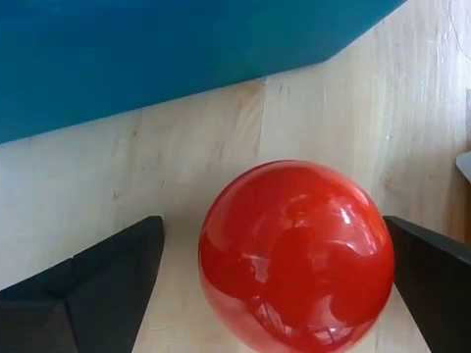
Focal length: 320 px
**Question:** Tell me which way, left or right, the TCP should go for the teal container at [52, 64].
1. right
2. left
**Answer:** 2.

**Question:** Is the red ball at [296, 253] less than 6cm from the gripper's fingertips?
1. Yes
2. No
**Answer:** 1.

